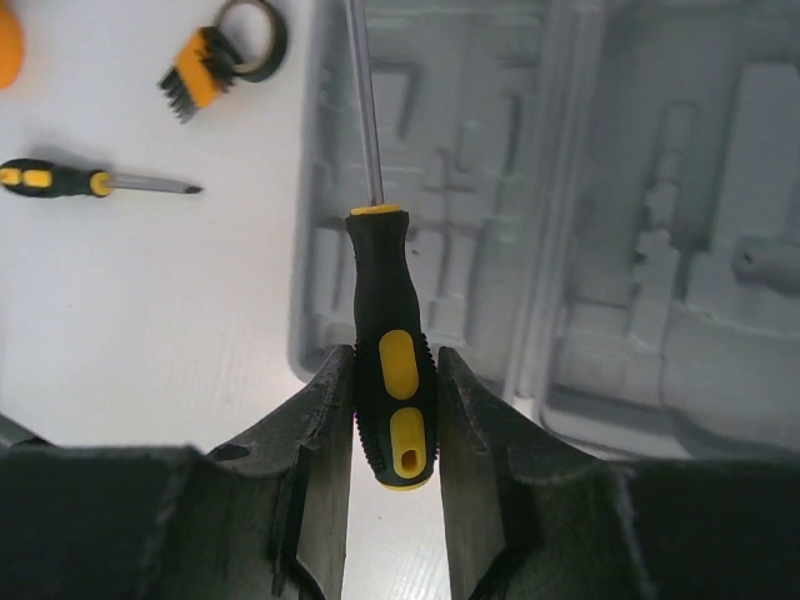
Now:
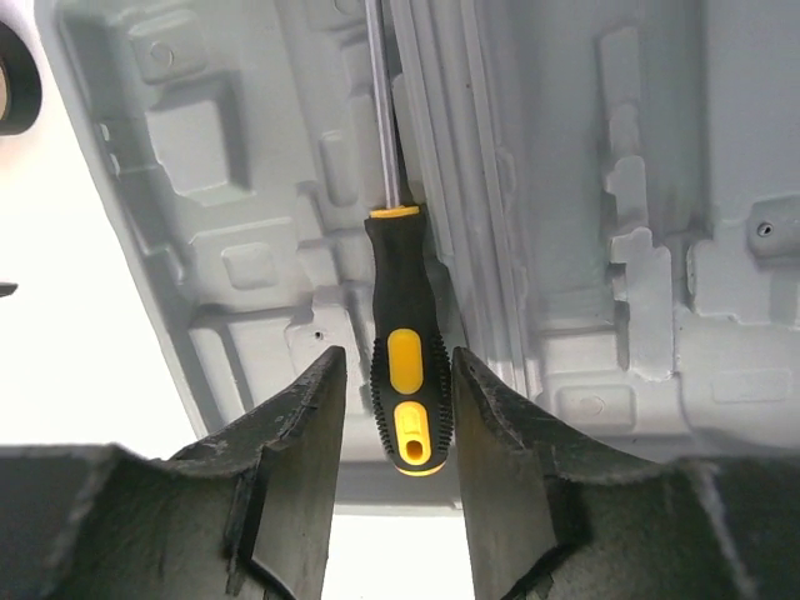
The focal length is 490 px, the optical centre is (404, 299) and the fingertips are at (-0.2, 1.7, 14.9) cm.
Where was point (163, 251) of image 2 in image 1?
[324, 169]
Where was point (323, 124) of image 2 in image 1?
[469, 114]
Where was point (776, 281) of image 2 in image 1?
[747, 294]
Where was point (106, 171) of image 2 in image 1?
[316, 101]
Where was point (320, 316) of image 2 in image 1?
[425, 239]
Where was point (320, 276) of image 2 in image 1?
[430, 215]
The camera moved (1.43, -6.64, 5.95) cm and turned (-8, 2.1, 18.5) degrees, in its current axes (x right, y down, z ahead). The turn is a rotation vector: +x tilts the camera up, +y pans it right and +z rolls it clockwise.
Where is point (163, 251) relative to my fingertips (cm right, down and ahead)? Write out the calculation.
Same point in image 1: (324, 169)
Lens distortion: small
Without the rotation = (324, 169) rotated by (8, -2.1, -18.5) degrees = (251, 130)
Parallax in y = 130 - 251 = -121 px
Pixels from centre = 130 - 299 = -169 px
Depth = (focal length * move down - pixels from centre * move ahead) / parallax = (490 * (-6.64) - (-169) * 5.95) / (-121) = (-3253.6 - (-1005.55)) / (-121) = -2248.05 / (-121) = 18.6 cm
Right of the camera = (x - centre x) * depth / focal length = (163 - 404) * 18.6 / 490 = -9.1 cm
Down from the camera = (y - centre y) * depth / focal length = (251 - 299) * 18.6 / 490 = -1.8 cm
Offset = (right, down, depth) - fingertips = (-9.1, -1.8, 18.6) - (-0.2, 1.7, 14.9) = (-8.9, -3.5, 3.7) cm
Between the fingers? no
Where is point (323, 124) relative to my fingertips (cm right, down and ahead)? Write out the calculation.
Same point in image 1: (469, 114)
Lens distortion: small
Without the rotation = (469, 114) rotated by (8, -2.1, -18.5) degrees = (377, 23)
Parallax in y = 23 - 124 = -101 px
Pixels from centre = 23 - 299 = -276 px
Depth = (focal length * move down - pixels from centre * move ahead) / parallax = (490 * (-6.64) - (-276) * 5.95) / (-101) = (-3253.6 - (-1642.2)) / (-101) = -1611.4 / (-101) = 16.0 cm
Right of the camera = (x - centre x) * depth / focal length = (323 - 404) * 16.0 / 490 = -2.6 cm
Down from the camera = (y - centre y) * depth / focal length = (124 - 299) * 16.0 / 490 = -5.7 cm
Offset = (right, down, depth) - fingertips = (-2.6, -5.7, 16.0) - (-0.2, 1.7, 14.9) = (-2.4, -7.4, 1.1) cm
Between the fingers? no
